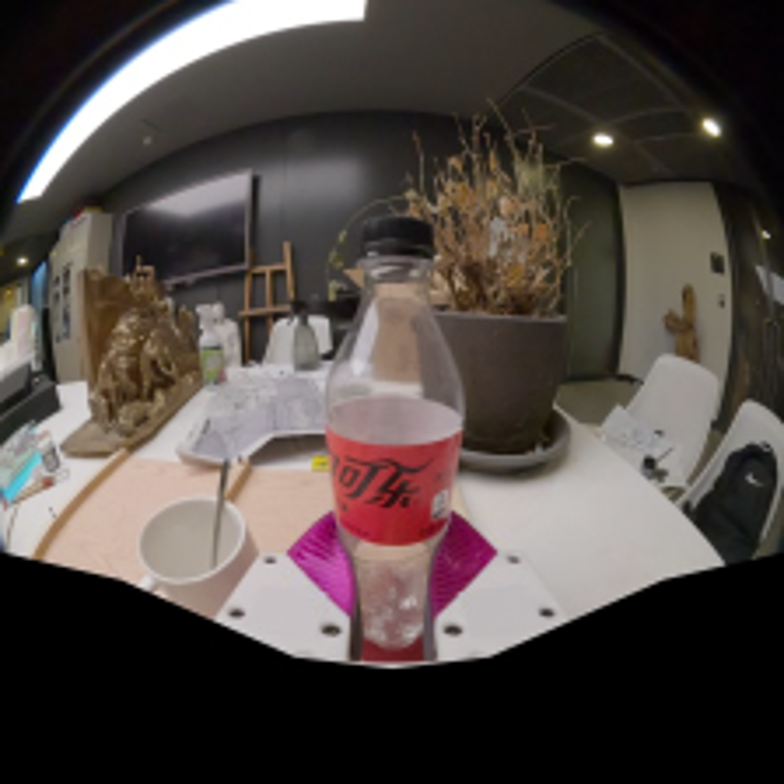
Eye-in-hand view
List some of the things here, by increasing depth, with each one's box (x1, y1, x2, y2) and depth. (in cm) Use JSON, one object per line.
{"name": "white mug", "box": [140, 497, 259, 620], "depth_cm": 16.9}
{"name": "gray plant pot", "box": [438, 312, 567, 455], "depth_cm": 34.1}
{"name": "gray plant saucer", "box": [458, 410, 570, 472], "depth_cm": 42.7}
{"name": "white chair", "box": [262, 315, 332, 364], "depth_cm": 169.0}
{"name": "black television", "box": [122, 172, 252, 284], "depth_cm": 187.2}
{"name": "wooden easel", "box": [238, 242, 294, 364], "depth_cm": 218.8}

